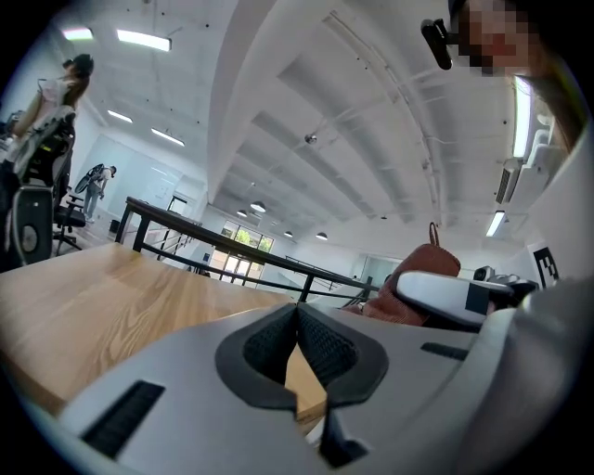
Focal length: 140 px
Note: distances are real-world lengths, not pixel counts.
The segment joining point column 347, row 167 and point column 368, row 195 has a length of 1.42 metres.
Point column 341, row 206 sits 5.75 metres from the camera.
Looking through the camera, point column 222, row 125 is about 1.40 metres away.
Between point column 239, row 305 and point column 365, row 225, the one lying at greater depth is point column 365, row 225.
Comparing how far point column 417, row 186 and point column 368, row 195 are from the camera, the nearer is point column 417, row 186.
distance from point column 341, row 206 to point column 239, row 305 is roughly 5.81 metres
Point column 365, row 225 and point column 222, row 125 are 6.33 metres apart.
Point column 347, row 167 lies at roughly 3.52 metres from the camera.
